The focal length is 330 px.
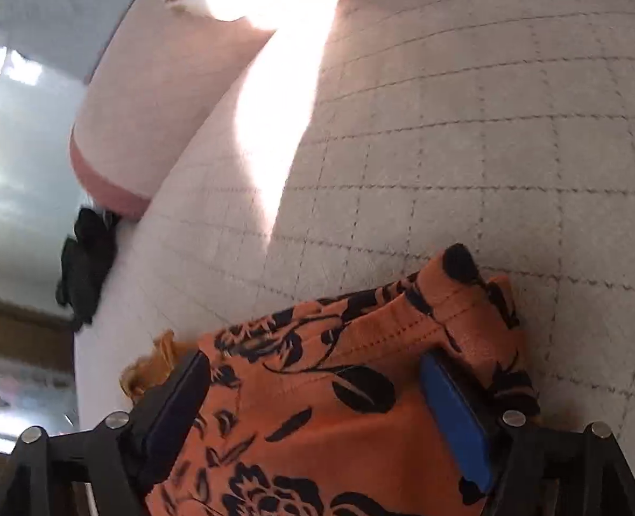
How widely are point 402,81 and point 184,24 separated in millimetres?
384

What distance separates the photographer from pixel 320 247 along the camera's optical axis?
16.9cm

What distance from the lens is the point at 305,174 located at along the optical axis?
0.20 metres

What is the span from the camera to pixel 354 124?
179 mm

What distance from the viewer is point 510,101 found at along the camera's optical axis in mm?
109

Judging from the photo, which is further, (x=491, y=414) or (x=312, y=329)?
(x=312, y=329)

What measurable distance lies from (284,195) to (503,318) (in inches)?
6.11

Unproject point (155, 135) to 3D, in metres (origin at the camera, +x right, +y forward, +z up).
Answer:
(-0.261, 0.464, 0.198)

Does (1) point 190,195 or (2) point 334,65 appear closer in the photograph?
(2) point 334,65

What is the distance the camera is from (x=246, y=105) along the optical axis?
12.32 inches

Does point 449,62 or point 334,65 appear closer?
point 449,62

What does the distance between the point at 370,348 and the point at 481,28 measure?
0.545 ft

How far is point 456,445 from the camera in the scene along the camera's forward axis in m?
0.07

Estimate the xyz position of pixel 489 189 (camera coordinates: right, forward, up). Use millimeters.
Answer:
(65, 111, 26)

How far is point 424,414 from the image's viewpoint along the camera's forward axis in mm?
95

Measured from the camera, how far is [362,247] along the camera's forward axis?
149 millimetres

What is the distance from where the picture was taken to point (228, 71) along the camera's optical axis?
414 mm

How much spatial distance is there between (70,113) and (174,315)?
73.7 centimetres

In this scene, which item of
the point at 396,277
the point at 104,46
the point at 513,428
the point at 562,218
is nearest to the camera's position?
the point at 513,428

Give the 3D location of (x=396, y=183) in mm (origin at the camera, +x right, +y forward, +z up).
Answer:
(36, 146, 34)

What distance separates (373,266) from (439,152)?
0.06m

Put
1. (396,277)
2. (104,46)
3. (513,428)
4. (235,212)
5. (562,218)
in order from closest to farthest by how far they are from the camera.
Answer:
(513,428) < (562,218) < (396,277) < (235,212) < (104,46)

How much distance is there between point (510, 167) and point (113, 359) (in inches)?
20.99
